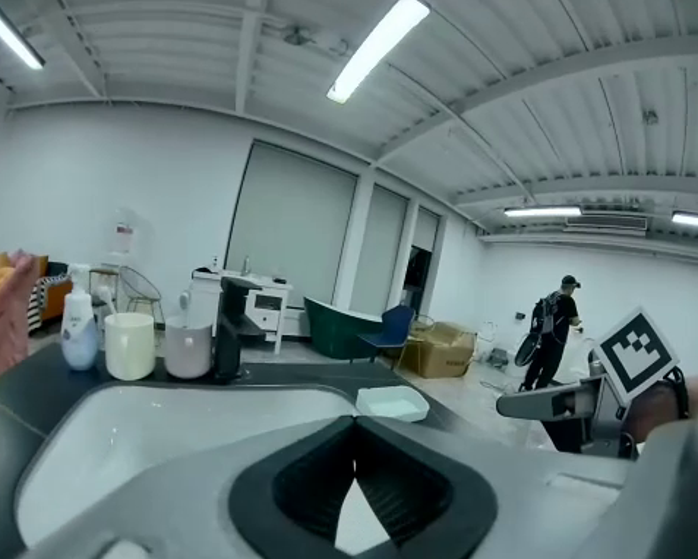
Q: distance between point (306, 245) and the soap dish near (389, 401)?
=> 2.93 m
i need the depth for point (417, 265)
=> 4.20 m
What's the distance to point (327, 351) from the camera position?
=> 2.60 m
Tell me the distance from the camera to the soap dish near (389, 401).
=> 0.35 m
